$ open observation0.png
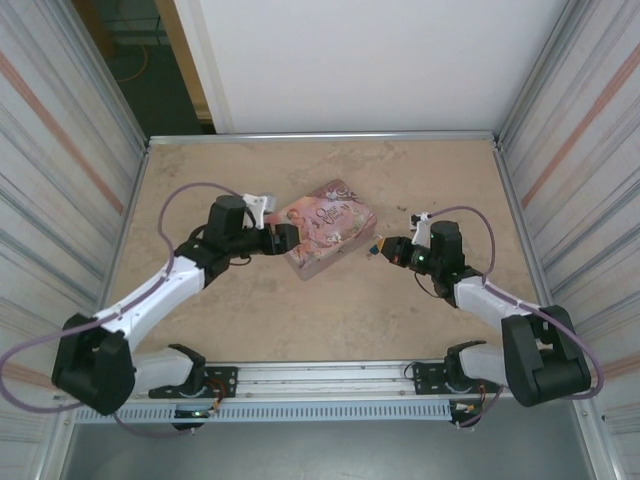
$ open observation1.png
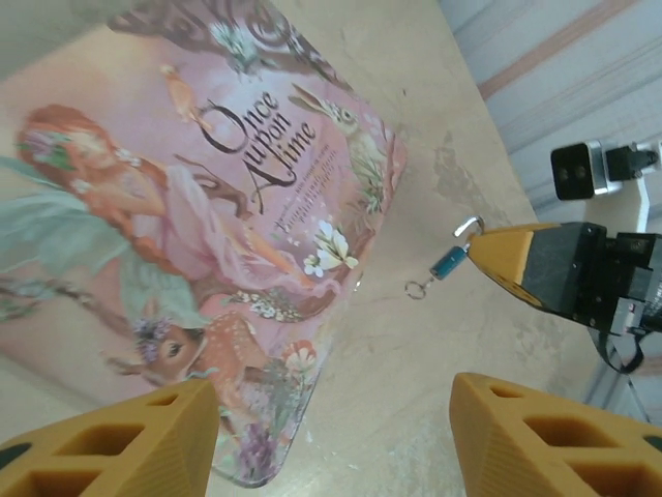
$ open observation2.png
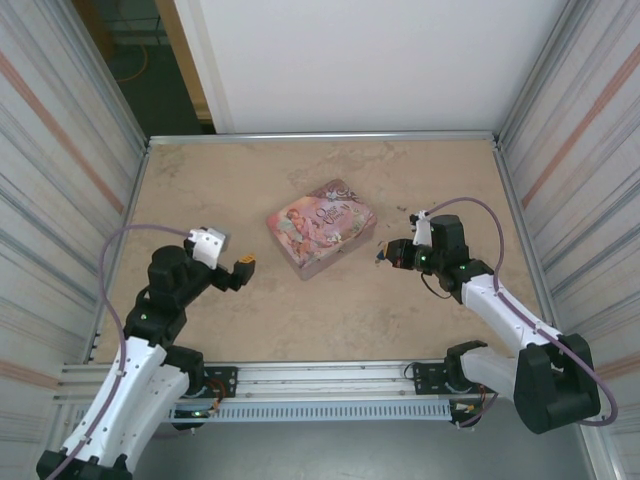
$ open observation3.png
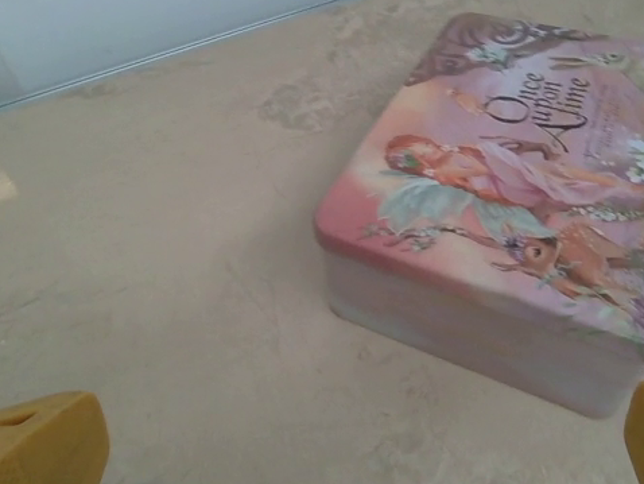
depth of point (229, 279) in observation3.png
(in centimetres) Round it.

36 cm

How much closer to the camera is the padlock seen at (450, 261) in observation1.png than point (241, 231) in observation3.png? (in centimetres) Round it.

11 cm

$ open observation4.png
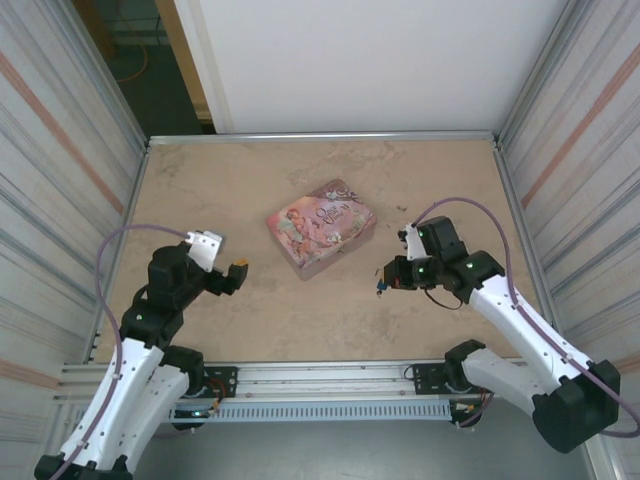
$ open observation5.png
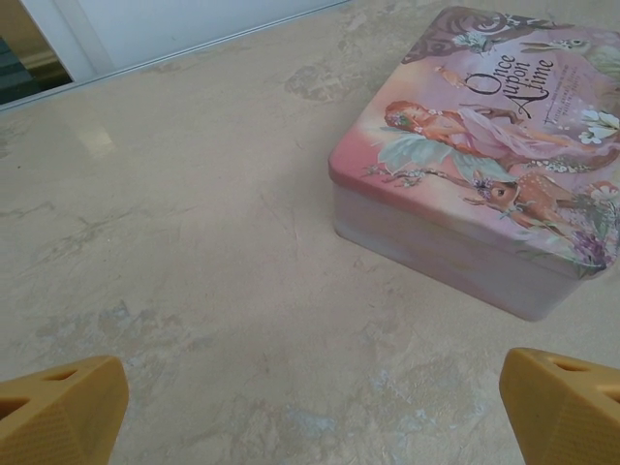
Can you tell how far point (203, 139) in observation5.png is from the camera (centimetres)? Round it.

42 cm

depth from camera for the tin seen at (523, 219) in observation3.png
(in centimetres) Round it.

26 cm

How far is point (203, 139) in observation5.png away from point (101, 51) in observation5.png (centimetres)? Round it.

31 cm

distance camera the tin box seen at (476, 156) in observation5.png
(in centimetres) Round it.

25 cm

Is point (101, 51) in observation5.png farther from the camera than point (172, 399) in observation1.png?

yes

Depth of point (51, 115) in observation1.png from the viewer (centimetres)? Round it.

16 cm

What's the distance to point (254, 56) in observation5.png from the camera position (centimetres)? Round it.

50 cm

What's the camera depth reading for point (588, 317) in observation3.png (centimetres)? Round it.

22 cm

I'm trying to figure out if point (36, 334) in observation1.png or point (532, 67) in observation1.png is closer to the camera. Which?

point (36, 334) in observation1.png

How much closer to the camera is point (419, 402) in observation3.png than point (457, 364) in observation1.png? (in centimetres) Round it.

11 cm

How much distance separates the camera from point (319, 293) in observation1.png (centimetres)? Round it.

21 cm

